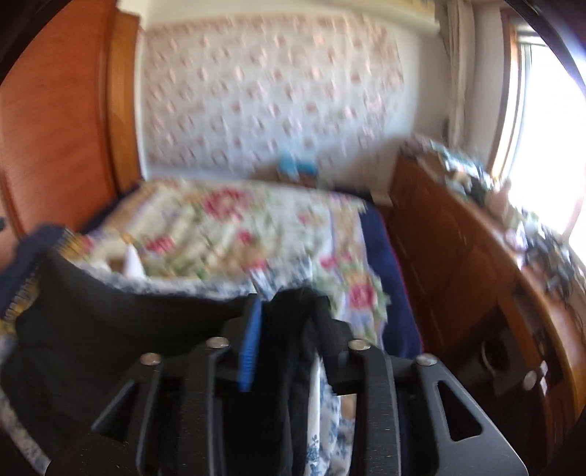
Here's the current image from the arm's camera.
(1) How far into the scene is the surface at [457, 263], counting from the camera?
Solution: About 37.6 inches
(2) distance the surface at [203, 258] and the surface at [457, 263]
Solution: About 48.5 inches
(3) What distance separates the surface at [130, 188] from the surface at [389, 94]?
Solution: About 79.1 inches
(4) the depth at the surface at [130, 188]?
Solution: About 43.4 inches
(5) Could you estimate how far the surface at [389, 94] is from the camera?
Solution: About 55.6 inches
